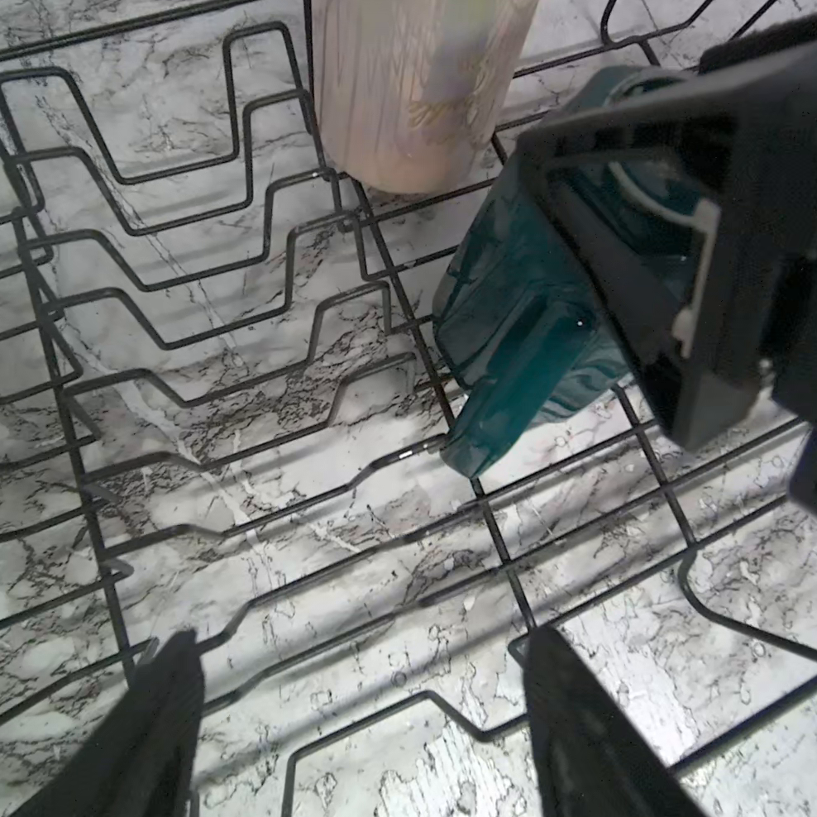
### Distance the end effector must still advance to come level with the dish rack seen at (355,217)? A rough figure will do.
around 20 cm

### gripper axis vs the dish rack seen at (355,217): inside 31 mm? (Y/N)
Y

